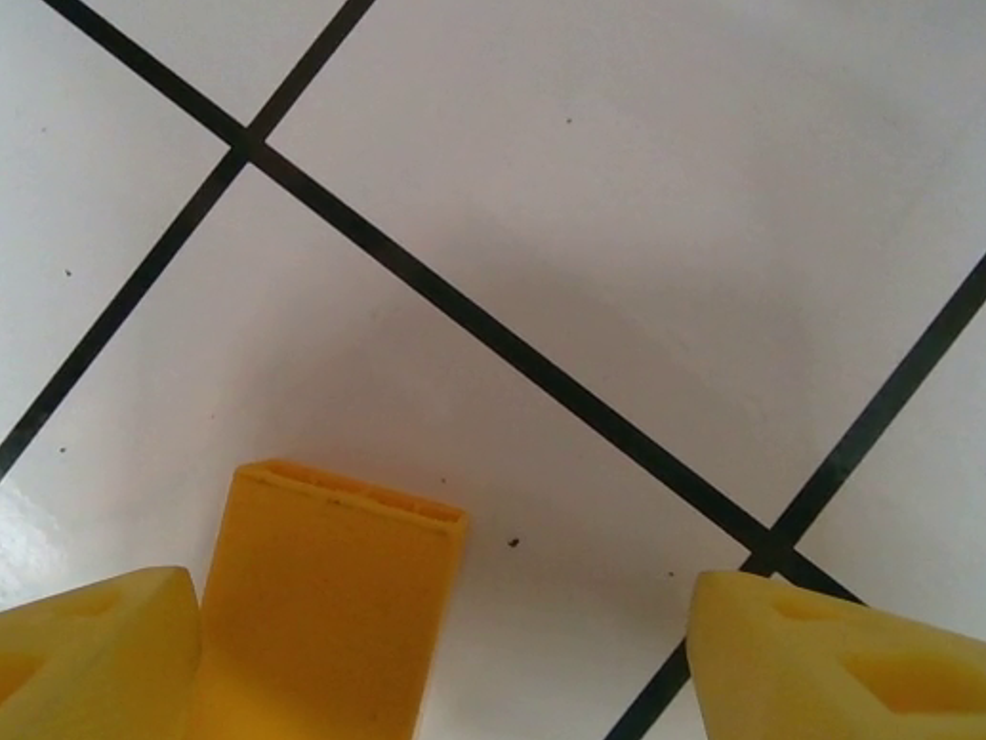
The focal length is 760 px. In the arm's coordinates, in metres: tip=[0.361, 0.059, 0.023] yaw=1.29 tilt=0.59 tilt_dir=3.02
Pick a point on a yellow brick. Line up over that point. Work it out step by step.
Yellow brick: at (325, 624)
Spot straight below the gripper: (443, 603)
Error right in the picture ≈ -0.015 m
Error up in the picture ≈ -0.003 m
Picture right, in the arm's axes = (cos(yaw), sin(yaw)) = (cos(1.29), sin(1.29)) = (0.277, 0.961)
Picture up, in the arm's axes = (-sin(yaw), cos(yaw)) = (-0.961, 0.277)
Move = error right × picture right + error up × picture up = -0.015 × (0.277, 0.961) + (-0.003) × (-0.961, 0.277) = (-0.001, -0.015) m
New position = tip + move = (0.361, 0.059) + (-0.001, -0.015) = (0.360, 0.044) m
Length of the move = √((-0.001)² + (-0.015)²) = 0.015 m
Lined up already (within 0.02 m)? 0.015 < 0.02, so yes
